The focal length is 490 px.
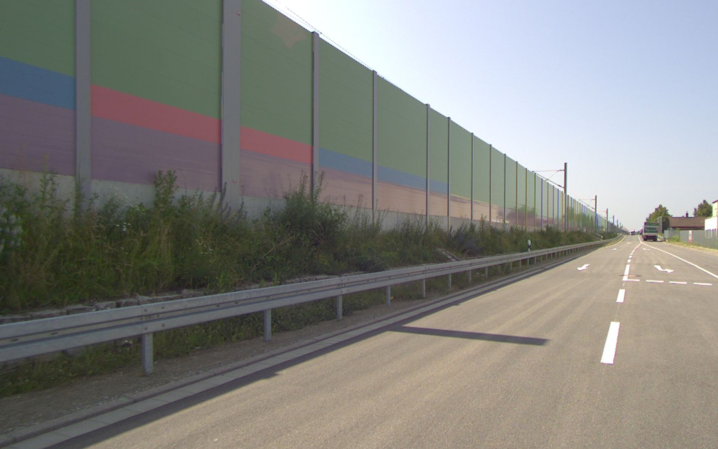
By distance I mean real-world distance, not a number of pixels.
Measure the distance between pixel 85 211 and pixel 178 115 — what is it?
2914 millimetres

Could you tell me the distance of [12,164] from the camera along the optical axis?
7.43 meters

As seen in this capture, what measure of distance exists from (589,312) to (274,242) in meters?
6.51

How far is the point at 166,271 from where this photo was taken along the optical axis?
323 inches

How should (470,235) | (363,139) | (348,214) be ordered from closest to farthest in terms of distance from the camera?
(348,214) < (363,139) < (470,235)

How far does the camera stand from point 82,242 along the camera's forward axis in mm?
7270

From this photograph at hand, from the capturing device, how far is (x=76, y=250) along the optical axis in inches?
290

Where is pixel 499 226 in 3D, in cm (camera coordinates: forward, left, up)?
(3142, -909, -13)

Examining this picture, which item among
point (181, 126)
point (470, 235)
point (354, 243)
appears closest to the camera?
point (181, 126)

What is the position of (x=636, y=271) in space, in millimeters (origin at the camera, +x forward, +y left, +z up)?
(19386, -11298, -1839)

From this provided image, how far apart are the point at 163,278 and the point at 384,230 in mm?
9936

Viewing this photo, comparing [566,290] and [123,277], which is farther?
[566,290]

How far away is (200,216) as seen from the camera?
909cm

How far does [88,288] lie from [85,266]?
383 mm

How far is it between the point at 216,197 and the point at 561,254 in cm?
3120

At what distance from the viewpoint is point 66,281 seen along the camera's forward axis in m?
6.97

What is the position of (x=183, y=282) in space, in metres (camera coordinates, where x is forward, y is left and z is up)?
(8.41, 2.89, -0.93)

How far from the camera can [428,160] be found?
21.0m

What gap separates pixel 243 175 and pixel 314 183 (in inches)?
104

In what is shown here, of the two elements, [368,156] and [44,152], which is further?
[368,156]

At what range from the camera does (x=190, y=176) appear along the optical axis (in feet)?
33.5

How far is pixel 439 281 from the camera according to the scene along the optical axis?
1564 centimetres

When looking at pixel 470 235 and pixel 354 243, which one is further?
pixel 470 235
